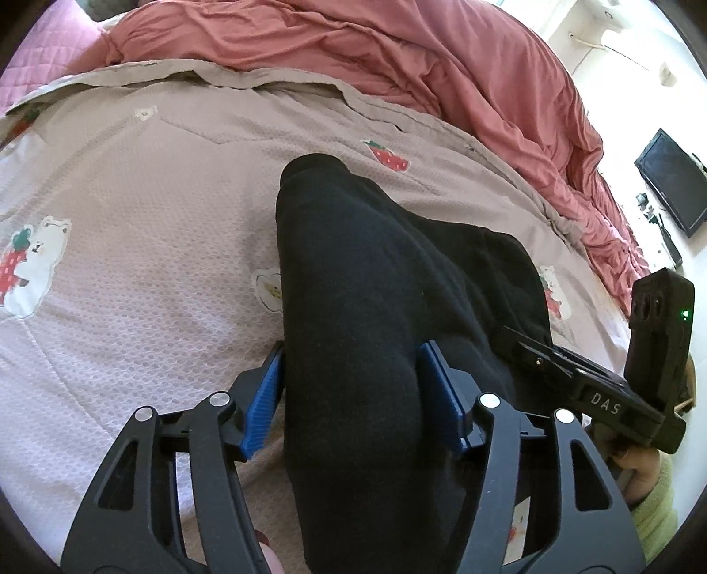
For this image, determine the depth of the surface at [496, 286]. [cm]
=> 17.6 cm or so.
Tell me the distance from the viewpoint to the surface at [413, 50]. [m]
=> Roughly 0.363 m.
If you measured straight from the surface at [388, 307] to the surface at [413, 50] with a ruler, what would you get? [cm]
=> I get 51.7 cm.
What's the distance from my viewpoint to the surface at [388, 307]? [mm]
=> 117 mm.
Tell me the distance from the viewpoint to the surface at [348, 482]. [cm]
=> Maybe 7.3 cm.
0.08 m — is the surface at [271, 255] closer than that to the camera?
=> nope
